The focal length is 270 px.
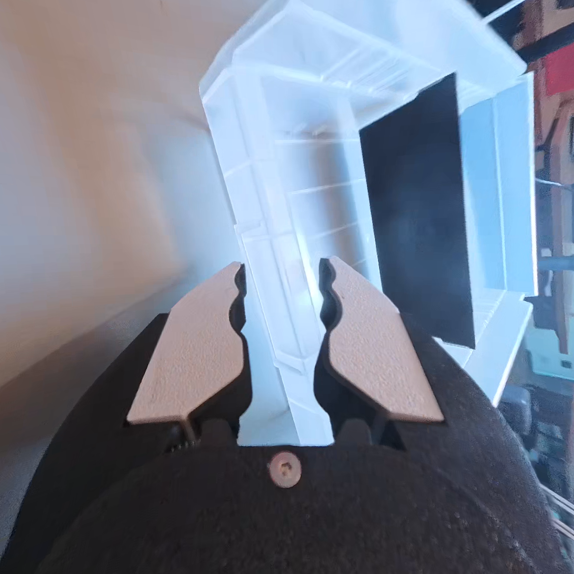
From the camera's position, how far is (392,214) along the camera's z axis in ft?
0.727

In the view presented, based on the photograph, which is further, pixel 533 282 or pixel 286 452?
pixel 533 282

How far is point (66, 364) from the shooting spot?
11.2 centimetres

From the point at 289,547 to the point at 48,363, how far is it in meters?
0.118

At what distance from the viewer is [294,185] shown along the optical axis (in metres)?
0.187

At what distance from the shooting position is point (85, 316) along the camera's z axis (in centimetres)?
11.6

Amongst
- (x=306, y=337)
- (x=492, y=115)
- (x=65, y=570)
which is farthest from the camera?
(x=492, y=115)

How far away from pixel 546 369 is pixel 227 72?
6763 mm

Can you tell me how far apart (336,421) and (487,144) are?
333mm

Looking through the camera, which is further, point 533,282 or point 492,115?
point 533,282

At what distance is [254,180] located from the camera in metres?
0.113

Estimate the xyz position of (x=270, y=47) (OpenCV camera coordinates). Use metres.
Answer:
(-0.006, -0.093, 0.102)

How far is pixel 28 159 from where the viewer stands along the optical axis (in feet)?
0.334

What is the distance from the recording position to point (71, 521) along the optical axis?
4.7 centimetres

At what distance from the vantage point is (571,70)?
106.7 centimetres

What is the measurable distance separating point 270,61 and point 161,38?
6.7 cm

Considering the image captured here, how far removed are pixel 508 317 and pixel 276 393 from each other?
0.787 feet

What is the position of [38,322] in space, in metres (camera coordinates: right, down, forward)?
(-0.098, 0.014, 0.106)

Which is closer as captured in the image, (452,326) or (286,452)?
(286,452)

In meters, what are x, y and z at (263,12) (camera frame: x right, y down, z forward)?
(-0.008, -0.095, 0.090)

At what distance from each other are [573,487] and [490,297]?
3.120m

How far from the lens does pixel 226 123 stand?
115 millimetres

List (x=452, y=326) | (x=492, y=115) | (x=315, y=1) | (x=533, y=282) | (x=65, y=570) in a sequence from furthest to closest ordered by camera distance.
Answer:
(x=533, y=282)
(x=492, y=115)
(x=452, y=326)
(x=315, y=1)
(x=65, y=570)
